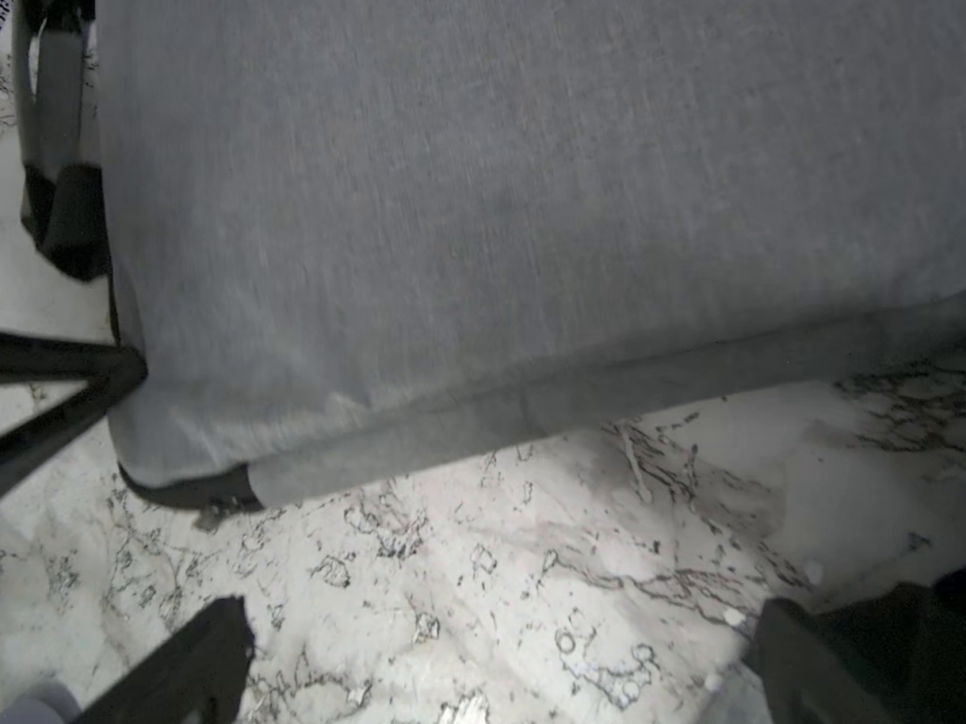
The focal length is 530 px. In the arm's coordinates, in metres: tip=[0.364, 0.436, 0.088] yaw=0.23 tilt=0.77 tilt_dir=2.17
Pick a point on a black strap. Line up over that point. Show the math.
Black strap: at (56, 9)
Going straight down, the gripper lands at: (593, 580)
Error right in the picture ≈ -0.272 m
Error up in the picture ≈ 0.253 m
Picture right, in the arm's axes = (cos(yaw), sin(yaw)) = (cos(0.23), sin(0.23)) = (0.974, 0.228)
Picture up, in the arm's axes = (-sin(yaw), cos(yaw)) = (-0.228, 0.974)
Move = error right × picture right + error up × picture up = -0.272 × (0.974, 0.228) + 0.253 × (-0.228, 0.974) = (-0.323, 0.184) m
Target = tip + move = (0.364, 0.436) + (-0.323, 0.184) = (0.041, 0.620) m
Distance to move = √((-0.323)² + 0.184²) = 0.372 m
Lined up already (within 0.02 m)? 0.372 ≥ 0.02, so no
